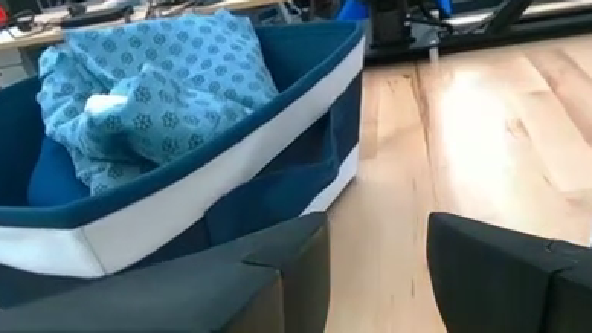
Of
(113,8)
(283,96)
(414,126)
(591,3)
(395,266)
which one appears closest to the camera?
(283,96)

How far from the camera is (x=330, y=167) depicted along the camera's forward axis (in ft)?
1.004

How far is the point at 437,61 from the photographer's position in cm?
64.4

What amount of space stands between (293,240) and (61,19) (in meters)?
2.509

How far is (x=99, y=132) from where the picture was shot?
0.283 meters

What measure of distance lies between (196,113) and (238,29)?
0.537 feet

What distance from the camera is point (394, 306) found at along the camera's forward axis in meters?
0.297

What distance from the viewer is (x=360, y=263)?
33.8 cm

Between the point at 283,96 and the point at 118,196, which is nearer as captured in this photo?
the point at 118,196

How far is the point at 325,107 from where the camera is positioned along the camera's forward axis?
0.327m

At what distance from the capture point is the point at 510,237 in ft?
0.250

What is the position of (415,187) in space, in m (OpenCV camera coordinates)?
(0.099, 0.017, 0.401)

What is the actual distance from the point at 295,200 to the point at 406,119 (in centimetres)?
26.4

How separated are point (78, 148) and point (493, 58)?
0.491 m

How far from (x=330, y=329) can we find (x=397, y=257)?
0.236 ft

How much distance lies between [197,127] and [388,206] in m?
0.170

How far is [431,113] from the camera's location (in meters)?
0.510

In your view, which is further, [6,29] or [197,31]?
[6,29]

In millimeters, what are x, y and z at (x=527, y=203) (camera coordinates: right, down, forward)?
(169, 27, 348)

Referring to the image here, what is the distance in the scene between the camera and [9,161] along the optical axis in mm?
437

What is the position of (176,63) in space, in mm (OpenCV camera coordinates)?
(-96, -84, 408)

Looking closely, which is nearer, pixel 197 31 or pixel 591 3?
pixel 197 31

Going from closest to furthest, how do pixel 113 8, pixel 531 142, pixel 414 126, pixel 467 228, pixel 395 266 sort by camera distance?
1. pixel 467 228
2. pixel 395 266
3. pixel 531 142
4. pixel 414 126
5. pixel 113 8
